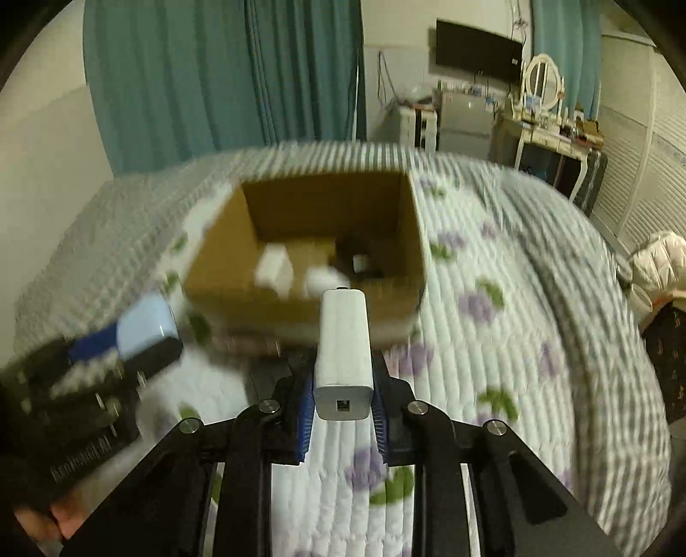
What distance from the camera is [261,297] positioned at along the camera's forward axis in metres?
0.20

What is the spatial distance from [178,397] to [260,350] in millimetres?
117

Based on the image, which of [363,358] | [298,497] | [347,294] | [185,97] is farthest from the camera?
[185,97]

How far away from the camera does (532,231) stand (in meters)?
0.33

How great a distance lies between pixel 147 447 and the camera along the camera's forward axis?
188mm

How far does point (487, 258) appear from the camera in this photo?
32.6 cm

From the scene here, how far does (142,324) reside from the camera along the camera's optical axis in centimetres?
12.1

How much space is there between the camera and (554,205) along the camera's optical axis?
1.120ft

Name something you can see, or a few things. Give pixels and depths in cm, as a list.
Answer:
- blue case (145, 328): 11.9 cm
- white rectangular power bank (344, 343): 10.6 cm
- floral quilt (493, 343): 24.4 cm

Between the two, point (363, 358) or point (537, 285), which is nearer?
point (363, 358)

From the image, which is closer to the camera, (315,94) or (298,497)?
(298,497)

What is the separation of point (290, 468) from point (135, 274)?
35.2 centimetres

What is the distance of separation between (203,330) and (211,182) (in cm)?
38.2

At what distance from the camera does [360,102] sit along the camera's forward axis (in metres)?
1.77

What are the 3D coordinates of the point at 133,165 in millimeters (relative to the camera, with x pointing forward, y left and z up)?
(818, 954, 556)

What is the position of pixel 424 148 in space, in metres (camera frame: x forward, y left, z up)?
(1.612, -0.573, 0.977)

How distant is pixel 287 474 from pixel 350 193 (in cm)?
33.0

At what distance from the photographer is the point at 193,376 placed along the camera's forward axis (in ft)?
0.81
